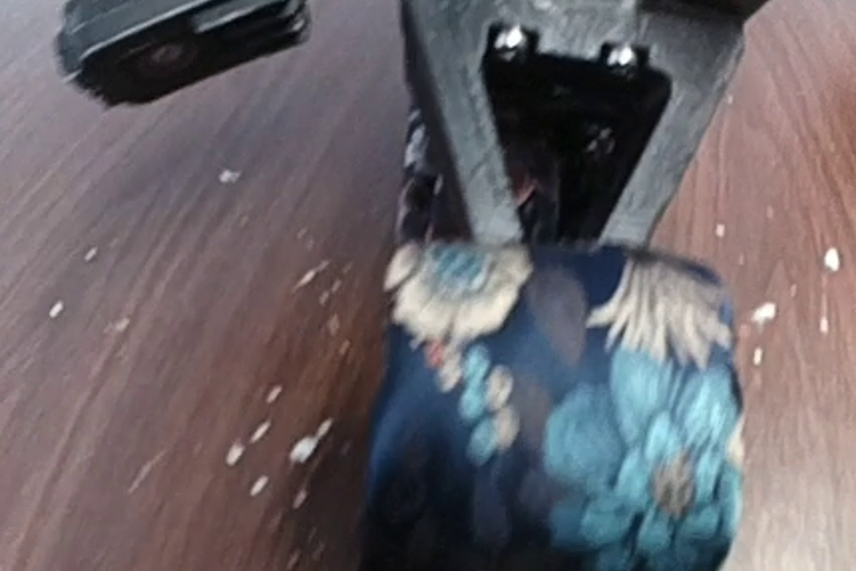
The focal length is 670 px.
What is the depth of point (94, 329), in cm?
16.3
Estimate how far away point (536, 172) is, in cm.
13.9
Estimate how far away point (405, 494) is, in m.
0.077
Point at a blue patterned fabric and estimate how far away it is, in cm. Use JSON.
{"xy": [556, 420], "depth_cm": 7.4}
